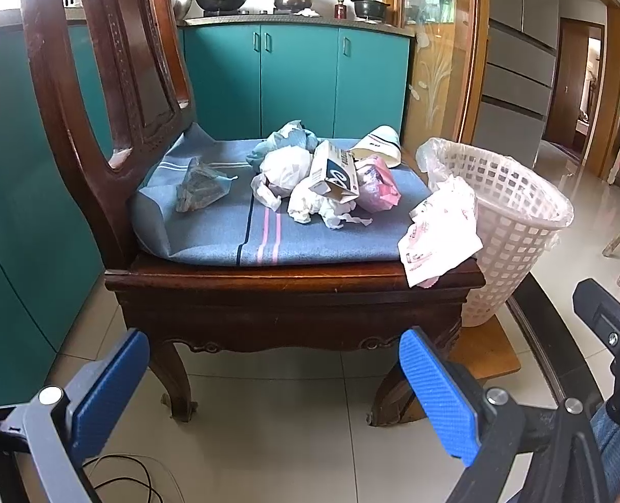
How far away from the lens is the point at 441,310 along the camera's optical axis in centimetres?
34.5

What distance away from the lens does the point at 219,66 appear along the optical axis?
143.2 cm

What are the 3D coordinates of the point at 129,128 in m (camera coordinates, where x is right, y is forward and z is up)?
(-0.202, 0.295, 0.141)

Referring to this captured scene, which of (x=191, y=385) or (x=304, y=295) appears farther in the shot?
(x=191, y=385)

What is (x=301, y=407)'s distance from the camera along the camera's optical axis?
59.4 centimetres

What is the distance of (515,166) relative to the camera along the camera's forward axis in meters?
0.510

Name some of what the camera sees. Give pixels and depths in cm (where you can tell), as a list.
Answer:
- small carton [337, 173]: 33.1 cm
- clear bag [199, 186]
- pink-and-white wrapper [442, 234]: 28.0 cm
- white lattice basket [506, 222]: 35.3 cm

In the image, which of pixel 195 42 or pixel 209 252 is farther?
pixel 195 42

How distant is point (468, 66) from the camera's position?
3.239 feet

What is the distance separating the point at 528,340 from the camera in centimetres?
77.0

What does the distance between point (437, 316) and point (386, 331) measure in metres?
0.066

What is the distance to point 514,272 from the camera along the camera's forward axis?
1.346 feet

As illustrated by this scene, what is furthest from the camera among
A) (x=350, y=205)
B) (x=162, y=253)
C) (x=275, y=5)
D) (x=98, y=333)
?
(x=275, y=5)

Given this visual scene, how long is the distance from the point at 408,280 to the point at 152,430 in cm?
55.6

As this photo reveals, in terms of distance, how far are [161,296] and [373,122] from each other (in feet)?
5.663

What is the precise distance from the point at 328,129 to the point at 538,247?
154.6 centimetres

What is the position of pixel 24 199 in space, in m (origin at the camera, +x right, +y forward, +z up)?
(-0.561, 0.426, 0.103)

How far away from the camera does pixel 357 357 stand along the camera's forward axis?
2.316 feet
